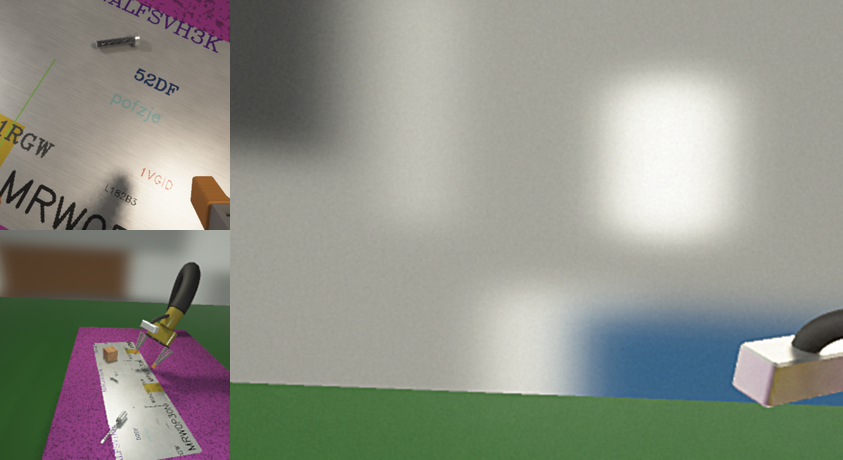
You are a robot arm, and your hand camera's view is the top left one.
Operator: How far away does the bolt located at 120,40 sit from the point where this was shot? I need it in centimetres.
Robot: Somewhere near 20.7 cm.
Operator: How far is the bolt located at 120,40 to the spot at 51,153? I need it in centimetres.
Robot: roughly 10.7 cm
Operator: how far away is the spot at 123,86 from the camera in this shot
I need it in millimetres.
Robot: 203 mm.
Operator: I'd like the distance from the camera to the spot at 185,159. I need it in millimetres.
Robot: It's 191 mm away.
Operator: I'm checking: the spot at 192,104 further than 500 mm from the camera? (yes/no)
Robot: no
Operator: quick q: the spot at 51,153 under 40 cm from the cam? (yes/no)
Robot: yes
